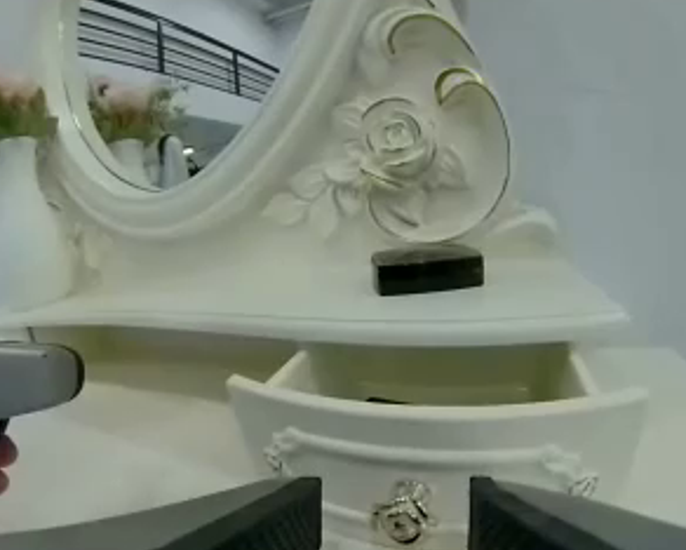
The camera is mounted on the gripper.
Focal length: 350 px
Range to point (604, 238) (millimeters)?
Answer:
265 mm
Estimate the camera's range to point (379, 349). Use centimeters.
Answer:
19.4 cm
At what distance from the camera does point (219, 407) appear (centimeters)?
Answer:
27.7 cm
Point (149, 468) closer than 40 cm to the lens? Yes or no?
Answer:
yes
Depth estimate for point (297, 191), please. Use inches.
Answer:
12.2 in
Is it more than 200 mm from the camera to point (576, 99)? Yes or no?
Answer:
yes
